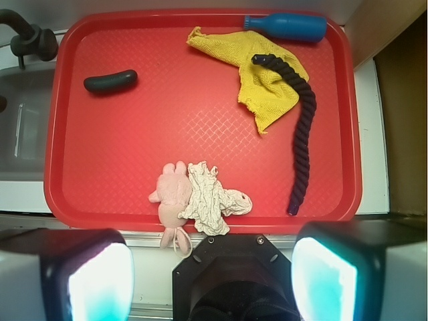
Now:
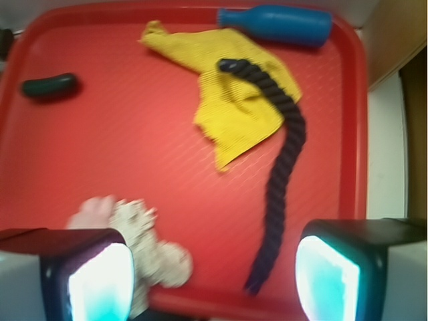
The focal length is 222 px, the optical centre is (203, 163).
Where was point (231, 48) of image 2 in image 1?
[257, 46]
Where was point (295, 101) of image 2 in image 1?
[306, 82]
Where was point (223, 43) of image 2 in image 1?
[250, 42]
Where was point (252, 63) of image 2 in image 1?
[276, 56]
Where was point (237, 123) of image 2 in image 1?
[268, 99]
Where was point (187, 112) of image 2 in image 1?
[229, 94]
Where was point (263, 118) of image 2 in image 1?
[285, 96]
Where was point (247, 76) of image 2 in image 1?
[273, 66]
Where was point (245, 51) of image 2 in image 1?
[267, 47]
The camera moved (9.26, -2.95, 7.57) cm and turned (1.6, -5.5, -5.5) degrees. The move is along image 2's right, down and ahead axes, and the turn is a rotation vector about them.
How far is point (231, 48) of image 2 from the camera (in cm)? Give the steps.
Same point in image 1: (257, 46)
Lens distortion: small
Without the rotation = (257, 46) rotated by (-1.6, 5.5, 5.5) degrees = (290, 57)
Disparity in x = 290 - 231 = 59 px
Pixels from centre = 290 - 203 = 87 px
Depth = (focal length * move right - pixels from centre * move ahead) / disparity = (222 * 9.26 - 87 * 7.57) / 59 = (2055.72 - 658.59) / 59 = 1397.13 / 59 = 23.7 cm
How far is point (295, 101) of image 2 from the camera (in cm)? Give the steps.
Same point in image 1: (306, 82)
Lens distortion: small
Without the rotation = (306, 82) rotated by (-1.6, 5.5, 5.5) degrees = (340, 97)
Disparity in x = 340 - 295 = 45 px
Pixels from centre = 340 - 203 = 137 px
Depth = (focal length * move right - pixels from centre * move ahead) / disparity = (222 * 9.26 - 137 * 7.57) / 45 = (2055.72 - 1037.09) / 45 = 1018.63 / 45 = 22.6 cm
